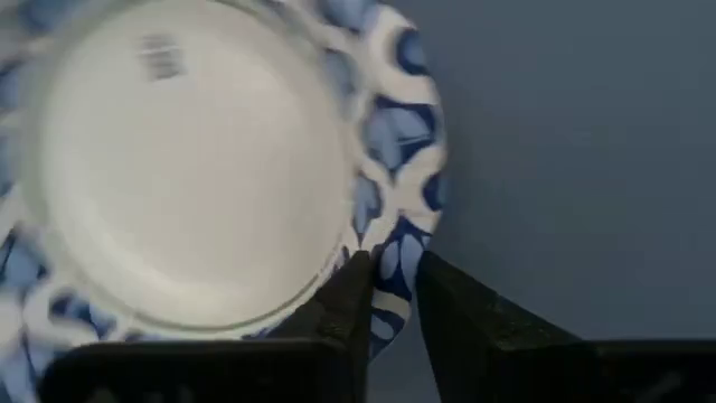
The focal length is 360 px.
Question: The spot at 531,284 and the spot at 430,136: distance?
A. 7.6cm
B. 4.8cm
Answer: A.

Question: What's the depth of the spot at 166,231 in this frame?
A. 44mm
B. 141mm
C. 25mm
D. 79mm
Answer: B.

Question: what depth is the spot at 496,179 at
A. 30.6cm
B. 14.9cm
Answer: B.

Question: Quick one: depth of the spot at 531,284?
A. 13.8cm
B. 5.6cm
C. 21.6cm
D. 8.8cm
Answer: A.

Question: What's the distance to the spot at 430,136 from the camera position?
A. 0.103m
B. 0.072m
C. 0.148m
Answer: A.

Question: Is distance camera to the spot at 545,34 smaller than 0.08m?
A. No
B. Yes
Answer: A.

